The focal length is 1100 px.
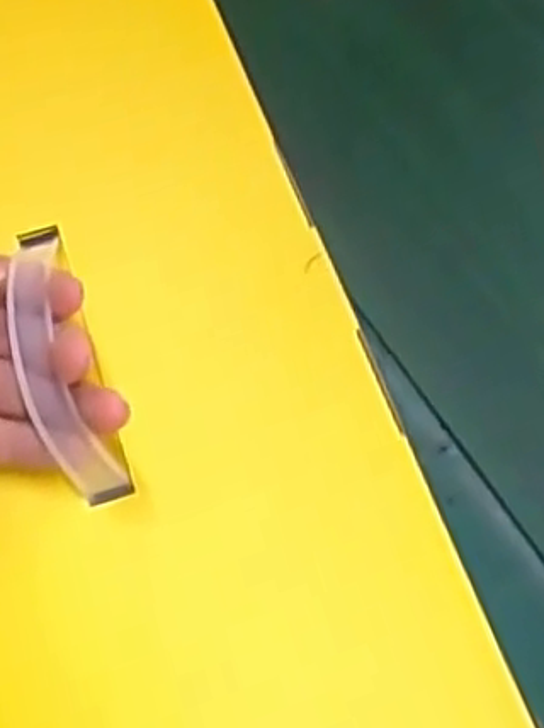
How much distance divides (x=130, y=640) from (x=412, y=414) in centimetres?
29.2

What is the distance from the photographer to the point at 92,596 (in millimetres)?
361

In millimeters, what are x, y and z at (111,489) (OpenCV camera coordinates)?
(-53, 40, 362)

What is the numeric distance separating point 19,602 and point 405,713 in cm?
12.5

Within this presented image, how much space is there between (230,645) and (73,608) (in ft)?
0.170

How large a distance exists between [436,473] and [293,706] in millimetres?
288

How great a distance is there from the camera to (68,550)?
1.188ft

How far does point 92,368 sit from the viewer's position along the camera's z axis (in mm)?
343

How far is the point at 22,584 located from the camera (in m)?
0.362

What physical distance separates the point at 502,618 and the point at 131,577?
294mm

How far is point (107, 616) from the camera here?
1.184ft

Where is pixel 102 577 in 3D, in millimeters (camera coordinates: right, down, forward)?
(-55, 69, 361)

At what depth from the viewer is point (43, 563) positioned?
0.363 m

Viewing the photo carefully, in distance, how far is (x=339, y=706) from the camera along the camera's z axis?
0.349 metres

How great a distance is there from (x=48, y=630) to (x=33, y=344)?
9.2 cm

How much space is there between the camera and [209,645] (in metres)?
0.358

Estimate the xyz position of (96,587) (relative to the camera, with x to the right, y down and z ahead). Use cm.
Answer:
(-5.7, 7.2, 36.2)

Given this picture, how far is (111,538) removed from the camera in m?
0.362
